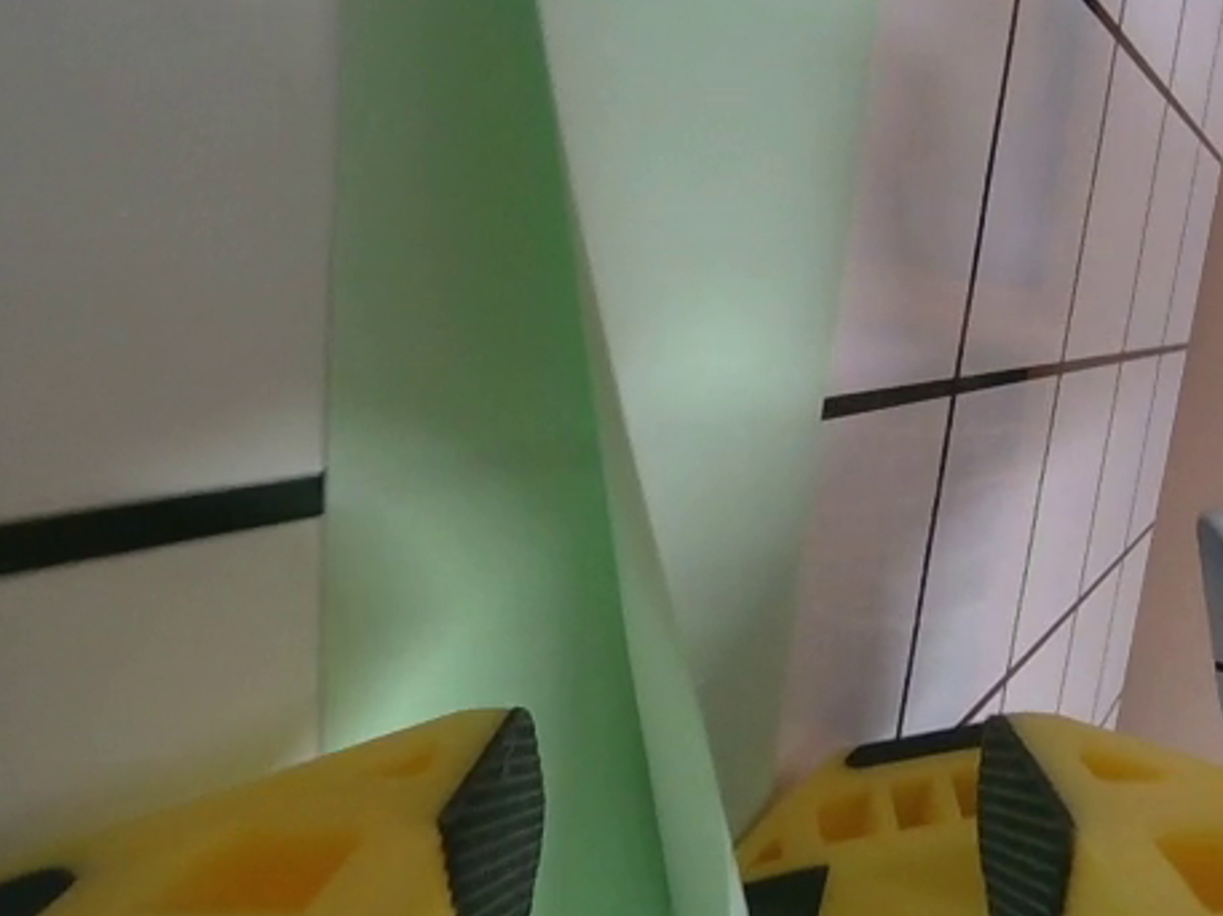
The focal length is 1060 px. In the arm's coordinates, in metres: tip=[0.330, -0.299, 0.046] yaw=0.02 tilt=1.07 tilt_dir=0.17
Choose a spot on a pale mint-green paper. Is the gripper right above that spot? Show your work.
Pale mint-green paper: at (584, 320)
Where the gripper would land: (458, 647)
Offset right in the image ≈ 0.023 m
Offset up in the image ≈ 0.031 m
Image right, in the arm's axes = (cos(yaw), sin(yaw)) = (cos(0.02), sin(0.02)) = (1.000, 0.020)
Image up, in the arm's axes = (-sin(yaw), cos(yaw)) = (-0.020, 1.000)
Move = offset right · image right + offset up · image up = 0.023 · (1.000, 0.020) + 0.031 · (-0.020, 1.000) = (0.022, 0.031) m
Target = tip + move = (0.330, -0.299) + (0.022, 0.031) = (0.352, -0.268) m
Length of the move = √(0.022² + 0.031²) = 0.038 m
Lined up (within 0.02 m)? 0.038 ≥ 0.02, so no
